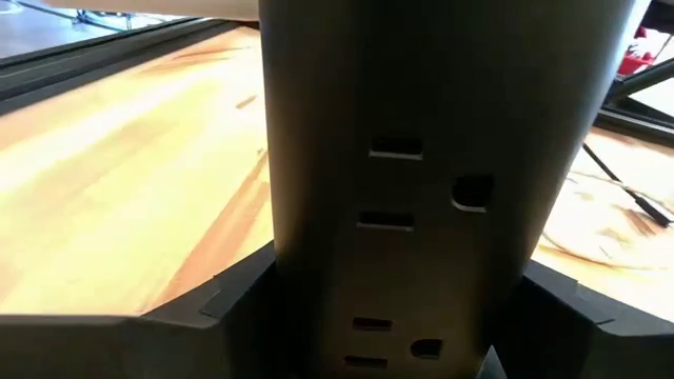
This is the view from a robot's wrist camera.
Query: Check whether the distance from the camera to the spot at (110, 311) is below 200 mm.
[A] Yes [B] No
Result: [A]
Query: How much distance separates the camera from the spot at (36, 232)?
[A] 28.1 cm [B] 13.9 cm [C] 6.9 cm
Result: [B]
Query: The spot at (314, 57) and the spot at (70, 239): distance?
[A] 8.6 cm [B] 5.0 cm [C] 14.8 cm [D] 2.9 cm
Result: [C]
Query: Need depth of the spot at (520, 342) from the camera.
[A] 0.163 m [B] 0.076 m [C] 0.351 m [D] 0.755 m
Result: [B]
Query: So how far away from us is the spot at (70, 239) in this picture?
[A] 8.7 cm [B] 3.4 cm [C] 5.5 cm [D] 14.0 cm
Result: [D]
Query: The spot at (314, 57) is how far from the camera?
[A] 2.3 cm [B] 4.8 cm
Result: [B]
